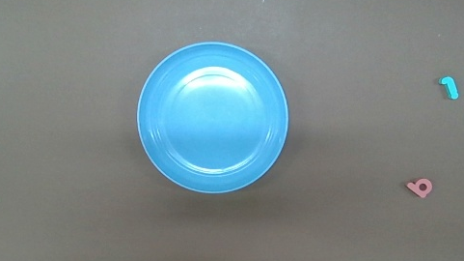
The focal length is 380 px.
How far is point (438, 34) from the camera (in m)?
0.484
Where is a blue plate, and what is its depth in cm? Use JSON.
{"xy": [213, 106], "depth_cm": 50.7}
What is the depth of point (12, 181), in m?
0.541
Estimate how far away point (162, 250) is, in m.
0.556
